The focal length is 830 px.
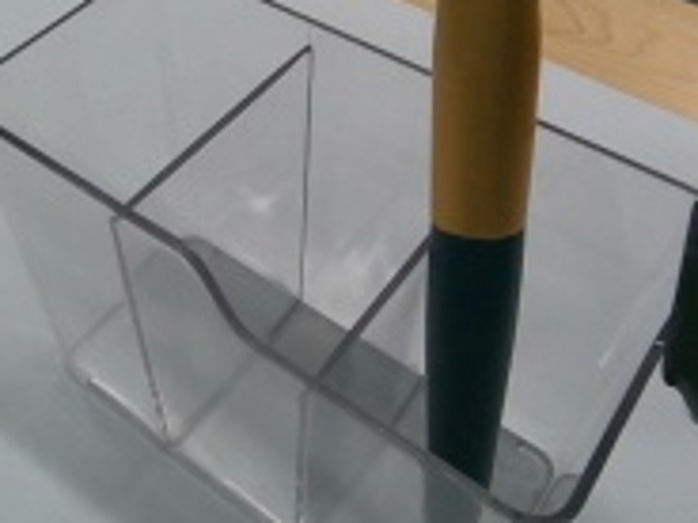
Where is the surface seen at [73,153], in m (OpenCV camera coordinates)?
(-0.062, -0.024, 0.179)

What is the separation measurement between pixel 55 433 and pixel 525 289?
0.414 feet

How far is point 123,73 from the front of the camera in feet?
0.599

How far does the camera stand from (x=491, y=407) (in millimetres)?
166

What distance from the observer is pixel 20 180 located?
0.150 metres

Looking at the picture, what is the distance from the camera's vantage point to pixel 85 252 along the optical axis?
153 millimetres

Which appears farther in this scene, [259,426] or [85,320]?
[85,320]

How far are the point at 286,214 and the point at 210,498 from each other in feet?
0.243

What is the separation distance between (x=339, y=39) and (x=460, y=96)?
39 mm

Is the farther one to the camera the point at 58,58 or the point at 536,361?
the point at 536,361

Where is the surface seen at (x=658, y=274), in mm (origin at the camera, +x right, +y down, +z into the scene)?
(55, 2, 157)

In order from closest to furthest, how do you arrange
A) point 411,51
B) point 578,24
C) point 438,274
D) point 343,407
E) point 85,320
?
point 343,407
point 438,274
point 85,320
point 411,51
point 578,24

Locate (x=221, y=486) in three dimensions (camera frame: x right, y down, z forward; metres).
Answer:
(-0.032, 0.056, 0.207)

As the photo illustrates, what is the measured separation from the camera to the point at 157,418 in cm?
20.3

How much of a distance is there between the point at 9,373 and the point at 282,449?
0.104 m

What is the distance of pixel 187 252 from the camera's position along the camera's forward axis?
129 millimetres

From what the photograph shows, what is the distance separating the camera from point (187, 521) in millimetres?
205

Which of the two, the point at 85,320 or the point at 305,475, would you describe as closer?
the point at 305,475

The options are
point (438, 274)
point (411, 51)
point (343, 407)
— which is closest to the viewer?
point (343, 407)

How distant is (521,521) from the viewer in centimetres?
12.3

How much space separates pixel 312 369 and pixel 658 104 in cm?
19.1

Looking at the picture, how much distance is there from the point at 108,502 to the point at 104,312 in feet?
0.199

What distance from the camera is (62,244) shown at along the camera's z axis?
160mm
